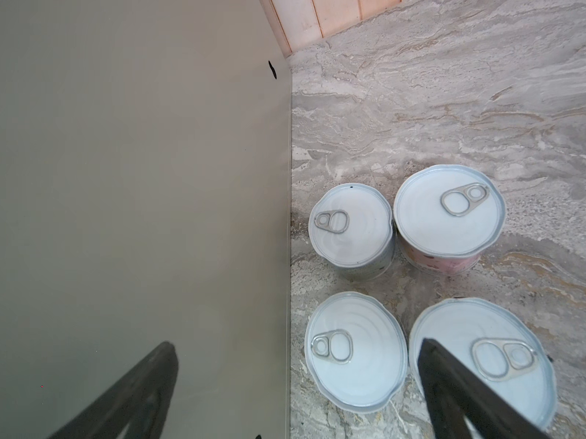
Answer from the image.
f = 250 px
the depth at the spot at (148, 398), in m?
0.076 metres.
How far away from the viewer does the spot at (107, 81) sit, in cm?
11.9 centimetres.
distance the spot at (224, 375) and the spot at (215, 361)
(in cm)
1.4 centimetres.
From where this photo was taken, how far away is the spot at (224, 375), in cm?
16.7 centimetres.
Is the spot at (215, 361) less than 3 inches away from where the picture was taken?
No.
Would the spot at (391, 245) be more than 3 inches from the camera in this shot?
Yes.
